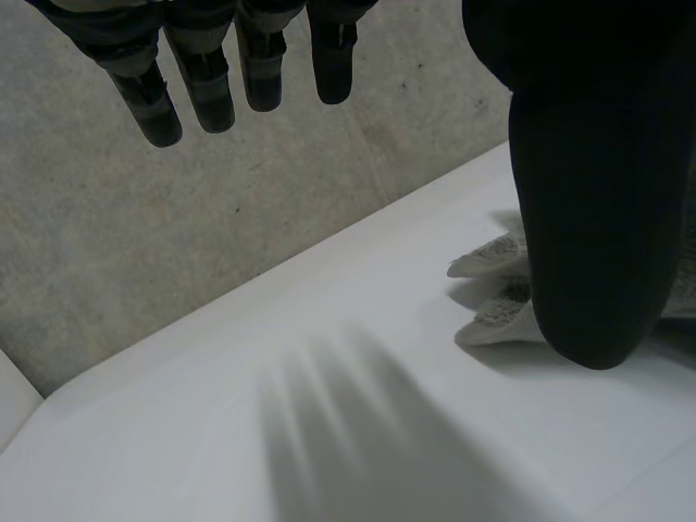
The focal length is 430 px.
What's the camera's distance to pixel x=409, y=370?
26.1 cm

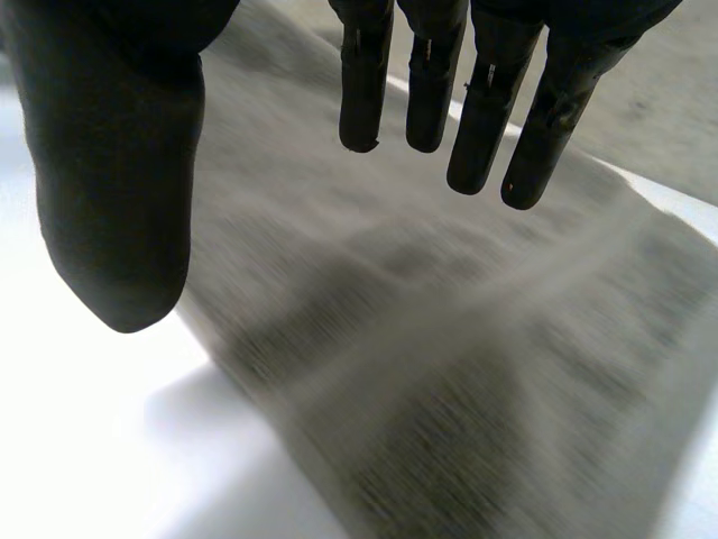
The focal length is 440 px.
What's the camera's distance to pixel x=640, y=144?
57.5 cm

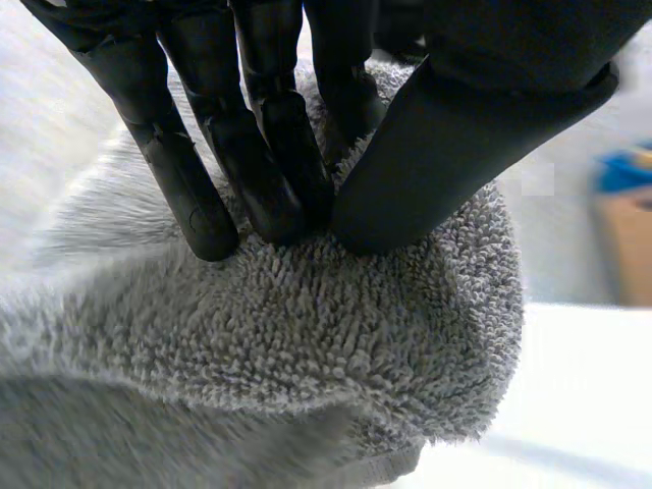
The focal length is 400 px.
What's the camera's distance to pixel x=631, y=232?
80.3 cm

